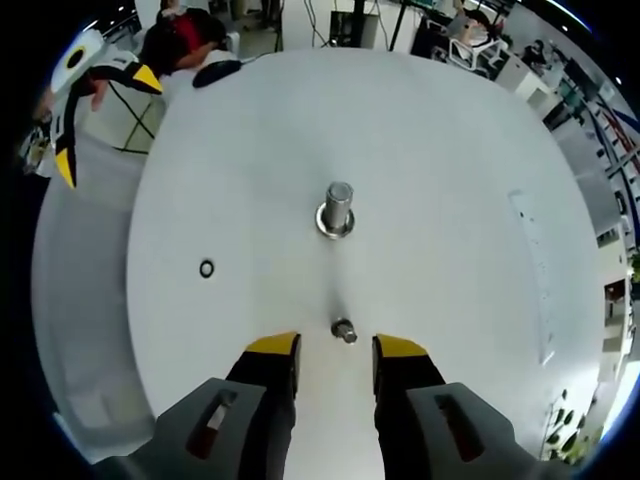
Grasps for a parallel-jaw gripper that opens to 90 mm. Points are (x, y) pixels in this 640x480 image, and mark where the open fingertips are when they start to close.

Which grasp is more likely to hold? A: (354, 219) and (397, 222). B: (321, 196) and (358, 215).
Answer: B

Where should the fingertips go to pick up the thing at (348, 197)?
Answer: [[312, 206], [360, 216]]

